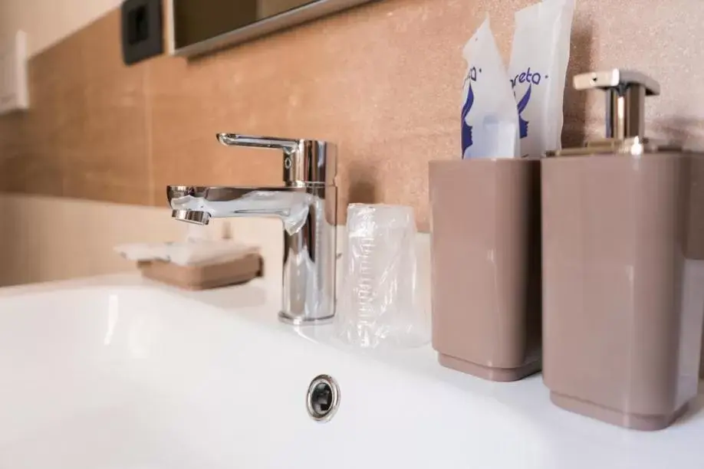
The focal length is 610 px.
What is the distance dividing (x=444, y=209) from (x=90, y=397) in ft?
1.62

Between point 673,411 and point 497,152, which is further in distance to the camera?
point 497,152

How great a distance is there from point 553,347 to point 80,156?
1.26 m

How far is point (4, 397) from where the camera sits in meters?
0.67

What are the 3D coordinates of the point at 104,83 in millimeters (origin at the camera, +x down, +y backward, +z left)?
(-307, -1248, 504)

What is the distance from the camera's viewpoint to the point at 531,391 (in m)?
0.41

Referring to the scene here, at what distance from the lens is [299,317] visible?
617 mm

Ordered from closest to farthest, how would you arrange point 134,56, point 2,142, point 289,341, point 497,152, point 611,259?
point 611,259 → point 497,152 → point 289,341 → point 134,56 → point 2,142

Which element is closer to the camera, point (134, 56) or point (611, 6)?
point (611, 6)

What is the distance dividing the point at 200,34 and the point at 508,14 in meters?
0.53

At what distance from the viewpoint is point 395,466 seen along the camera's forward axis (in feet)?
1.45

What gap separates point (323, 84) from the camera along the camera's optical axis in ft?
2.40

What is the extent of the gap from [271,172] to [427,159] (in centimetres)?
28

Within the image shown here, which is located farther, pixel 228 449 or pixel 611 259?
pixel 228 449

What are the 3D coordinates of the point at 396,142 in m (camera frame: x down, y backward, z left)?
(-0.10, -0.64, -0.05)

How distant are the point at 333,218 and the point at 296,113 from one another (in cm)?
20

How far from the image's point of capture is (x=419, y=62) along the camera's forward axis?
2.02 ft

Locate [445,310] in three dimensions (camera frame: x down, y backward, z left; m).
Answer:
(0.06, -0.45, -0.07)

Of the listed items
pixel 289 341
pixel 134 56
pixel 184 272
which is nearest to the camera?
pixel 289 341

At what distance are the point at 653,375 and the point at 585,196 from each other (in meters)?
0.11

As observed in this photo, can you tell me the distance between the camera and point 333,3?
0.68 m

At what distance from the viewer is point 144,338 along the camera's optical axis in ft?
2.52

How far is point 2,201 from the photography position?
181 cm
